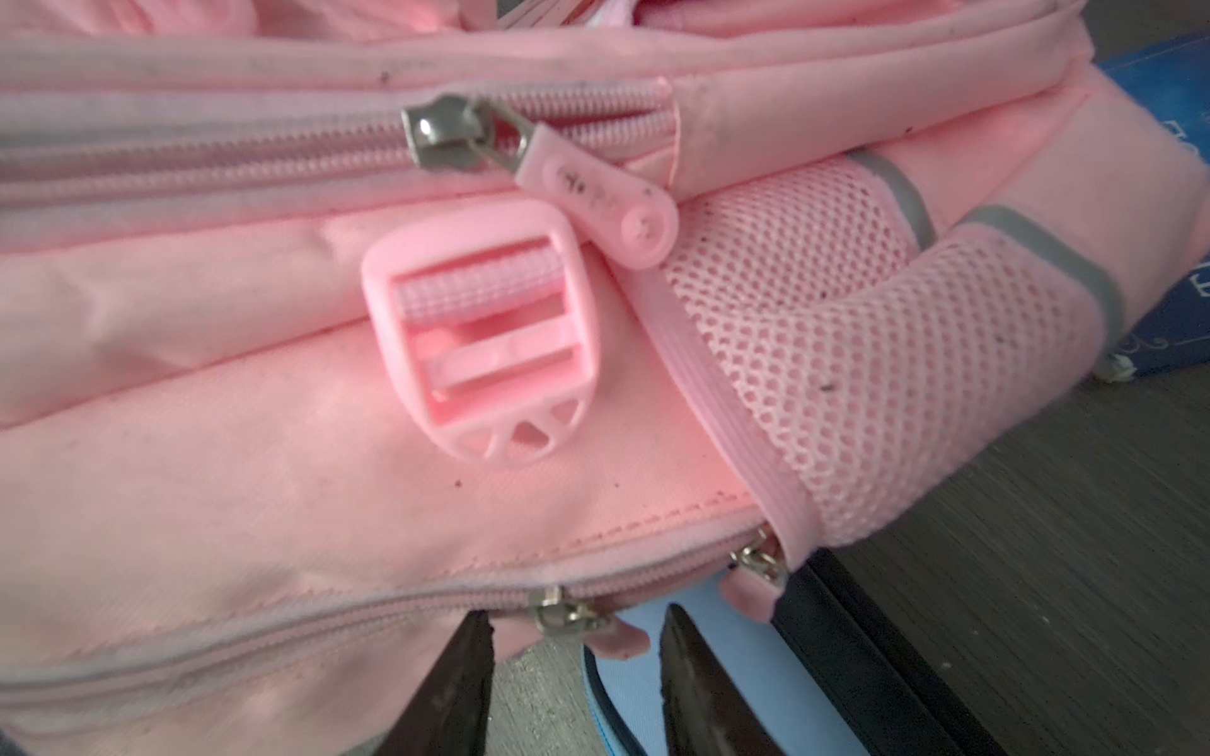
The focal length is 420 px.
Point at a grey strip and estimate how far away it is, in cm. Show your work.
Position in the image: (871, 161)
Edges: (864, 149), (935, 241)
Apparent span = √((935 - 864)² + (241 - 149)²) = 116 px
Actual span ≈ 2.4 cm
Distance from the camera = focal length · actual span / apparent span = 420 · 2.4 / 116 = 8.7 cm
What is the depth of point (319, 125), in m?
0.06
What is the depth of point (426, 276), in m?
0.06
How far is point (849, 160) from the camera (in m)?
0.09
